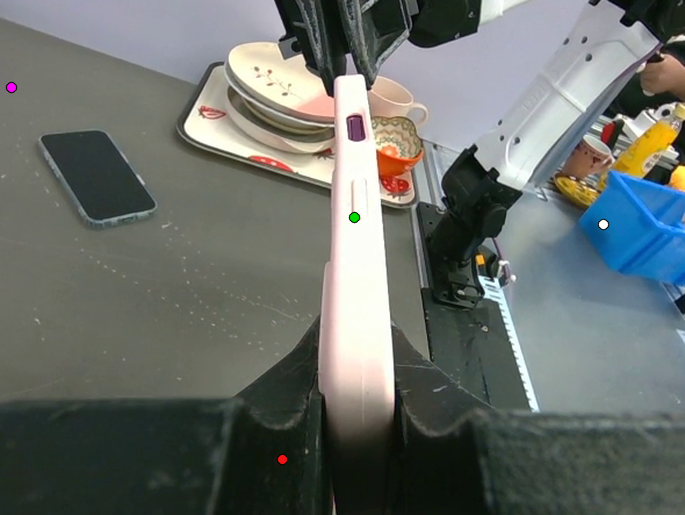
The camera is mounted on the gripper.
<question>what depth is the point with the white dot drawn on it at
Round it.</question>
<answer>About 0.80 m.</answer>
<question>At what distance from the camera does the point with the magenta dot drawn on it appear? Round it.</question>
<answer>About 0.57 m.</answer>
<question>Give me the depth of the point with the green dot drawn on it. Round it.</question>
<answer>About 0.10 m.</answer>
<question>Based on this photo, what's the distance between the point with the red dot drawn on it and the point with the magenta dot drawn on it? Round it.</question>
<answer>About 0.70 m.</answer>
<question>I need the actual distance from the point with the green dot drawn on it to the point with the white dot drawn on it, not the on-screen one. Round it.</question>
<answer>About 0.84 m.</answer>
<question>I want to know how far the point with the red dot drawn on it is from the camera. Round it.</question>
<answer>About 0.05 m.</answer>
